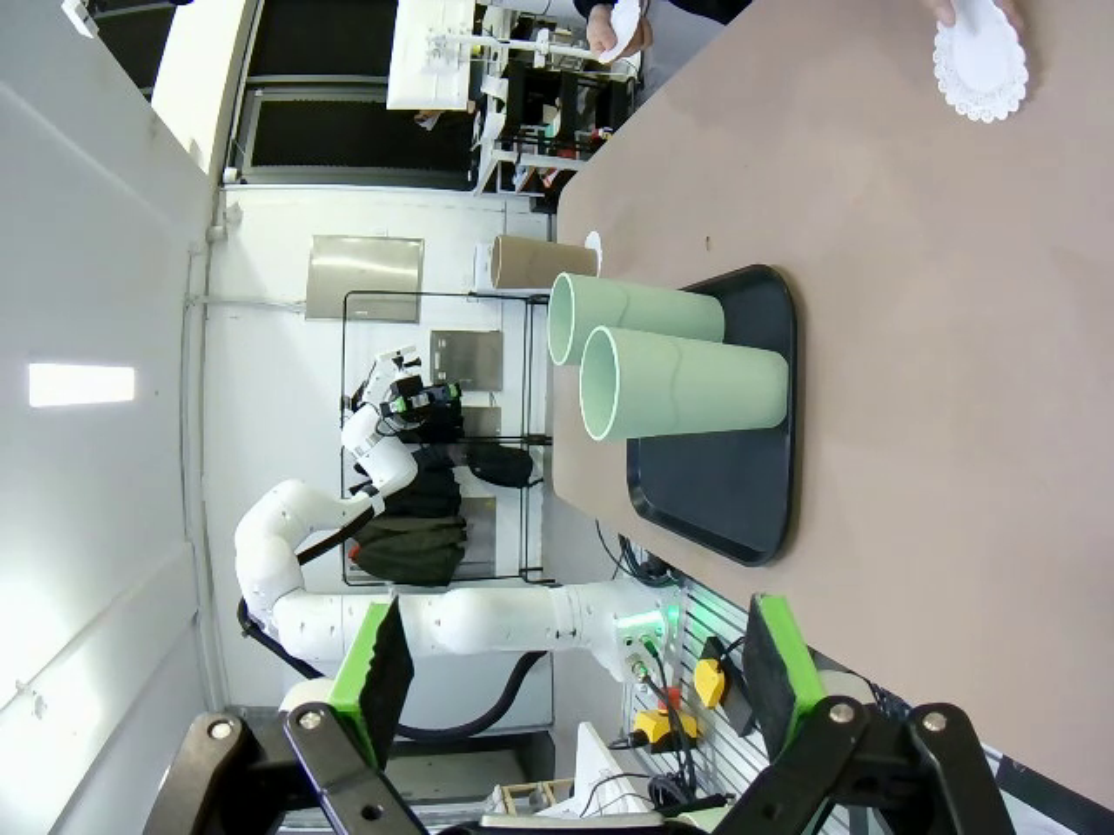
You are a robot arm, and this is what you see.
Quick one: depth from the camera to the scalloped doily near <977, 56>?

27.3 cm

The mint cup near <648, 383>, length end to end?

17.0 cm

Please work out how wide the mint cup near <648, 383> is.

7.2 cm

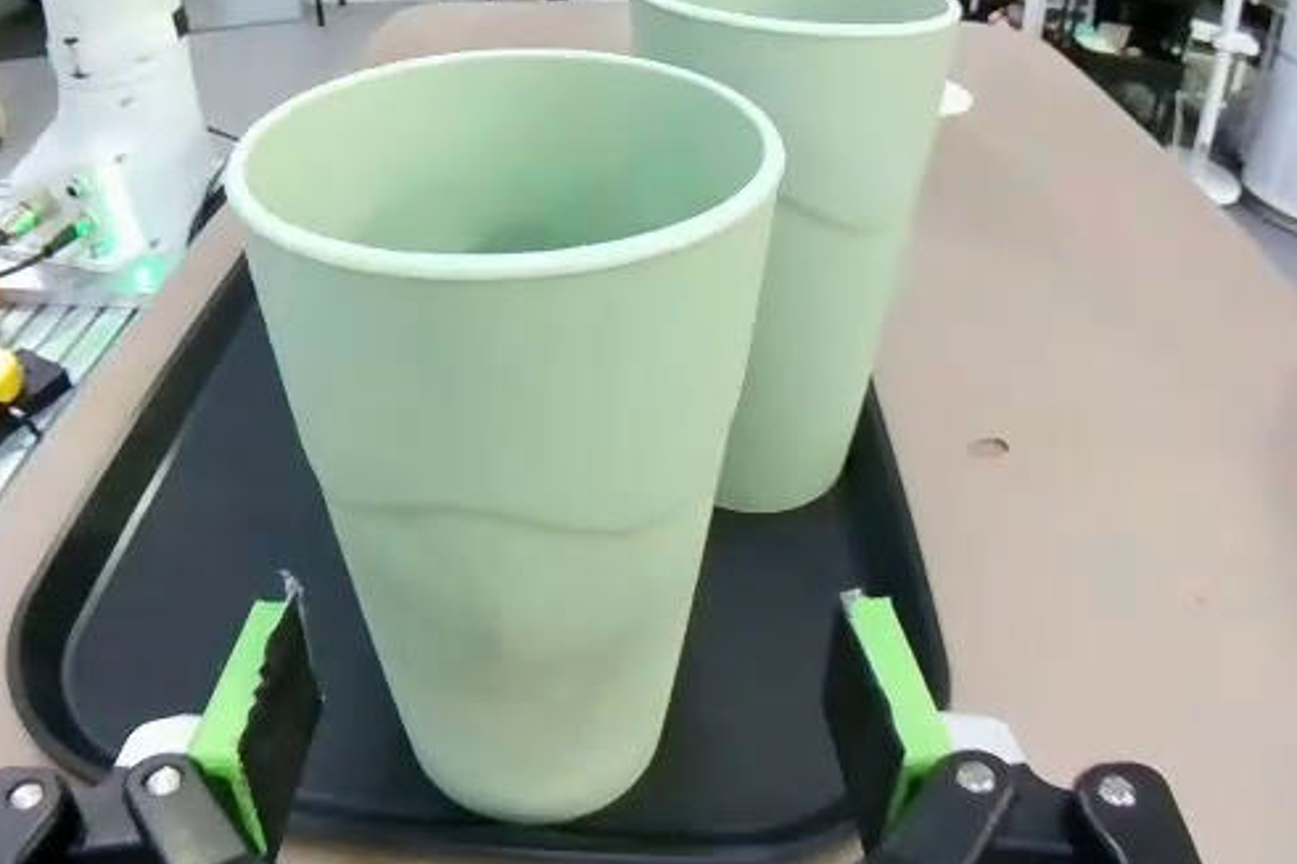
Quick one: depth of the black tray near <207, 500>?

30.8 cm

